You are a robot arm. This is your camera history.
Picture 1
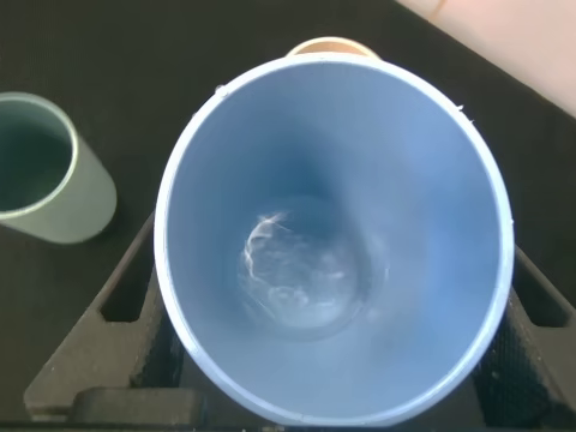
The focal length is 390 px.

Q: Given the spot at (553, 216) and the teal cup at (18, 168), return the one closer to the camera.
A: The teal cup at (18, 168).
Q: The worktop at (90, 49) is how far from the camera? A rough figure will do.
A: Roughly 34 cm.
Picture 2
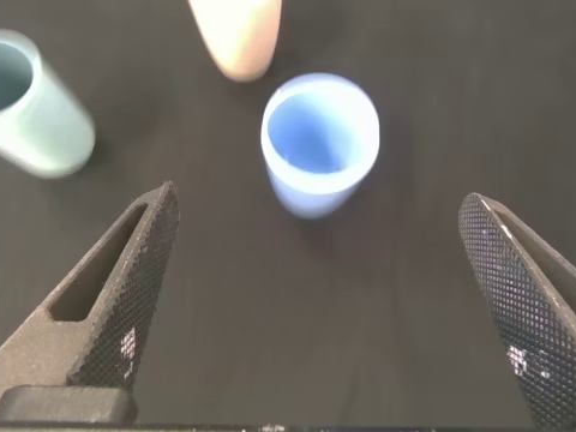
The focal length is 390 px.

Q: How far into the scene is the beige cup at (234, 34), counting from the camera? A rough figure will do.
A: Roughly 32 cm.
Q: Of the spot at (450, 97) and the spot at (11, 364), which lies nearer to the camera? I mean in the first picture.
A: The spot at (11, 364).
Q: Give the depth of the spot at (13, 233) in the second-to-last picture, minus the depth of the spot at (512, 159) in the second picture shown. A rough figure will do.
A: -7 cm.
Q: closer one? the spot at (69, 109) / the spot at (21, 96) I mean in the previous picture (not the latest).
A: The spot at (21, 96).
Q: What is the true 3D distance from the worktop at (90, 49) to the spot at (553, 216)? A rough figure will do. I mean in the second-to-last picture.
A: Roughly 45 cm.
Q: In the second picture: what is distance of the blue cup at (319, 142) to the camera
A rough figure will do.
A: Roughly 33 cm.
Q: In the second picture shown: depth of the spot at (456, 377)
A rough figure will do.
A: Roughly 31 cm.
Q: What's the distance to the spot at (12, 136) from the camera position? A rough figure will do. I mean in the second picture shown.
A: Roughly 28 cm.
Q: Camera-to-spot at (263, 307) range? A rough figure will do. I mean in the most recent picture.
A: Roughly 33 cm.
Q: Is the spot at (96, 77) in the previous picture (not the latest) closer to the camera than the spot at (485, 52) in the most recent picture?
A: Yes.
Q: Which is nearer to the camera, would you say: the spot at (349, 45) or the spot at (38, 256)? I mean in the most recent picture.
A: The spot at (38, 256).
